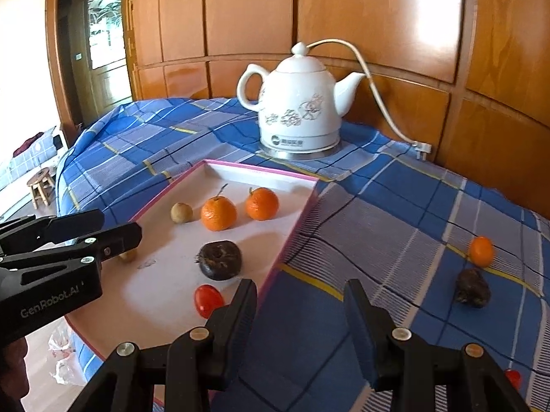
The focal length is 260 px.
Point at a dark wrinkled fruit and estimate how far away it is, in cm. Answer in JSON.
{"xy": [220, 254], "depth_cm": 23.0}
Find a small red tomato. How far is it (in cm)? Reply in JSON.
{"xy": [208, 300], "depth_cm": 19.3}
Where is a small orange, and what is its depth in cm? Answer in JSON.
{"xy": [480, 250], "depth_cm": 24.9}
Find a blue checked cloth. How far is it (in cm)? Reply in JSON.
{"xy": [388, 227], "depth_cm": 30.3}
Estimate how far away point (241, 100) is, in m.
0.452
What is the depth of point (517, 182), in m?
0.362
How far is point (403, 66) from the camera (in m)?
0.403
